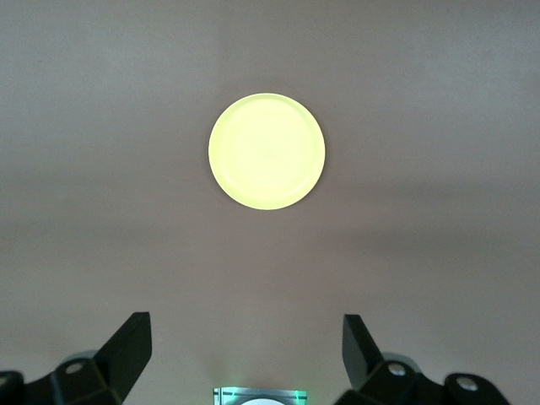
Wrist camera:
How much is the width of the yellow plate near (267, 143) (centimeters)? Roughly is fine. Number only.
18
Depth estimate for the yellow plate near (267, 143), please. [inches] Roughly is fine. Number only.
21
